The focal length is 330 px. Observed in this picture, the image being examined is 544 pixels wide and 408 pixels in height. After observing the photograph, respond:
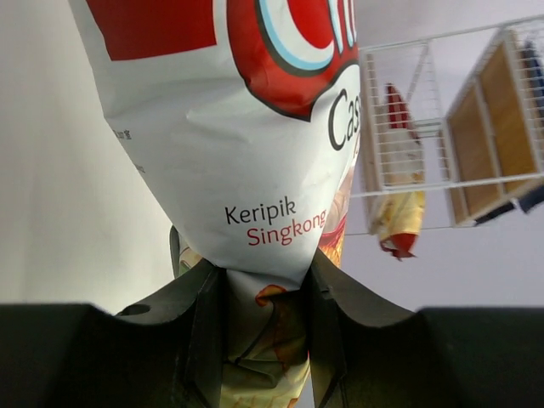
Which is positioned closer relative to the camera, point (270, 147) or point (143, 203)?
point (270, 147)

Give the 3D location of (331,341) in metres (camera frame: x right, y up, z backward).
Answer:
(0.015, -0.034, -0.083)

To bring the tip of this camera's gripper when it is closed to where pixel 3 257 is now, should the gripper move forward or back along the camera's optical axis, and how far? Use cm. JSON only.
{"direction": "forward", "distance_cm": 3.5}

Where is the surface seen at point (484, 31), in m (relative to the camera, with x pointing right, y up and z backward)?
(0.348, 0.291, -0.542)

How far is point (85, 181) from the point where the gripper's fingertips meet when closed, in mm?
180

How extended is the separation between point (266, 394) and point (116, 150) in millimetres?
249

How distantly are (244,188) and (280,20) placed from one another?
43 mm

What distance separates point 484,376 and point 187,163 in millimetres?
78

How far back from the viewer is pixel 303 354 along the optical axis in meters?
0.125

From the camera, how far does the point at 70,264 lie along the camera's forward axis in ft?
0.755

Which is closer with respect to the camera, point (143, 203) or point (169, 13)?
point (169, 13)

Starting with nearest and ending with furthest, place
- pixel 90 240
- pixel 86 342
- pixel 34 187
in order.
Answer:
pixel 86 342 < pixel 34 187 < pixel 90 240

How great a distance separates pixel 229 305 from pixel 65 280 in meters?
0.169

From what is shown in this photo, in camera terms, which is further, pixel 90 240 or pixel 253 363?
pixel 90 240

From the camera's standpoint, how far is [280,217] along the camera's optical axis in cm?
10.0

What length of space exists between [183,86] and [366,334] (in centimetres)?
6.8

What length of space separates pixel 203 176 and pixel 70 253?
19.2cm

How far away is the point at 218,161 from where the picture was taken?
8.8 cm

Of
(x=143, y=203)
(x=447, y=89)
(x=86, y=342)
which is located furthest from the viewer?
(x=447, y=89)

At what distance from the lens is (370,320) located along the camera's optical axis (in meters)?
0.063

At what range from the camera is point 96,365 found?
0.126 ft

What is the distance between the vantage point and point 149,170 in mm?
94

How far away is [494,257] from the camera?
813mm

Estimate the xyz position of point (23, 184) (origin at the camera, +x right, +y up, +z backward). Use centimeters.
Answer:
(-15.3, 1.4, -20.0)

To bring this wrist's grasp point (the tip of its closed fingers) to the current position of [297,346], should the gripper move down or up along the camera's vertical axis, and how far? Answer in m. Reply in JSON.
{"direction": "down", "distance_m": 0.032}

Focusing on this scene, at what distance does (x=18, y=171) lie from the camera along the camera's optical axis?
198mm

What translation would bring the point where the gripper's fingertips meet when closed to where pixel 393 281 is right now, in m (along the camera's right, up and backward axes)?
(0.309, -0.171, -0.691)
